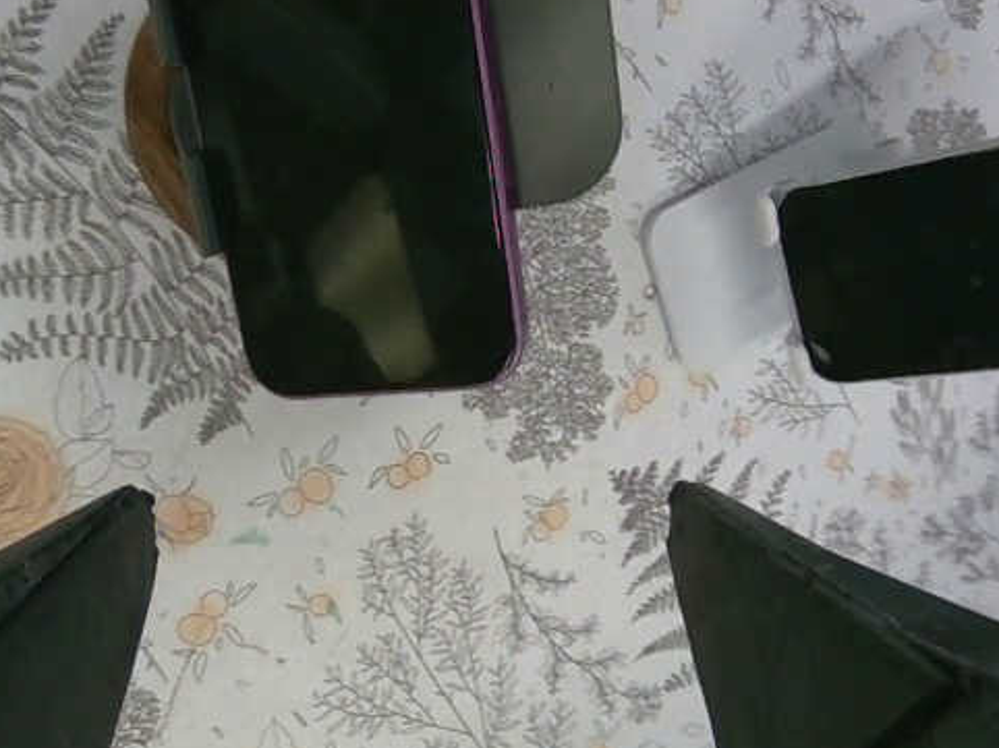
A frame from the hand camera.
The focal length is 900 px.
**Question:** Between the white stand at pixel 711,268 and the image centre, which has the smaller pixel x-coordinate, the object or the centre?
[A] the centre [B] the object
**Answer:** A

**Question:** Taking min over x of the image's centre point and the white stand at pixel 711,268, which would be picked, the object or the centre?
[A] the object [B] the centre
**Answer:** B

